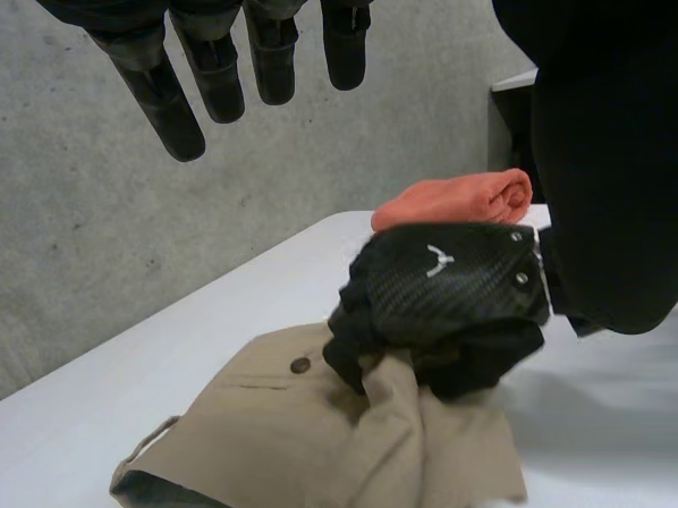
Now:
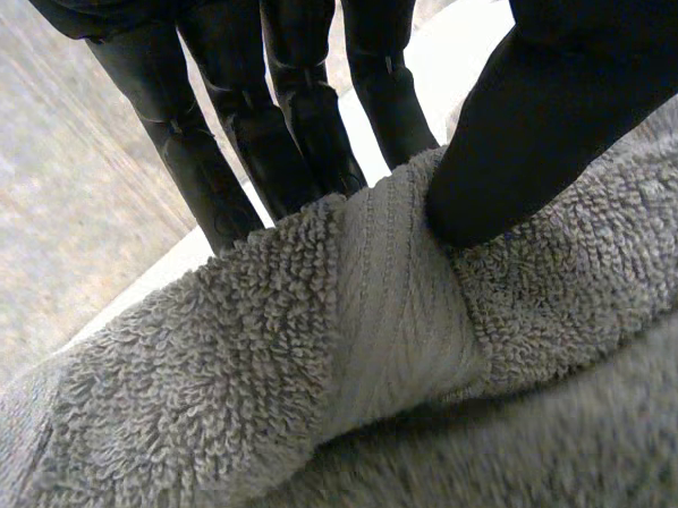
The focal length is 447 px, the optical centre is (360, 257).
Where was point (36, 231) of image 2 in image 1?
out of view
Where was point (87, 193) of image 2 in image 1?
out of view
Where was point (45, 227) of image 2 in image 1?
out of view
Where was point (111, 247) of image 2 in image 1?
out of view
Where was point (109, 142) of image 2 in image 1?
out of view
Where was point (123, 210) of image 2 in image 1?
out of view
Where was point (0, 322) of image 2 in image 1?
out of view
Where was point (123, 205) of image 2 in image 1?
out of view
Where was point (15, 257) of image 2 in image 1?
out of view
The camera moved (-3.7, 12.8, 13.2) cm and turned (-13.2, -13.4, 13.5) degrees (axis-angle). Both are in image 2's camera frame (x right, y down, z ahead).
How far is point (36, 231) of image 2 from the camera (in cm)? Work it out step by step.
Same point in image 1: out of view, so can't triangulate
Depth ≈ 45.9 cm
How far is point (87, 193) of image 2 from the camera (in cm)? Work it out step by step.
Same point in image 1: out of view, so can't triangulate
Depth ≈ 48.7 cm
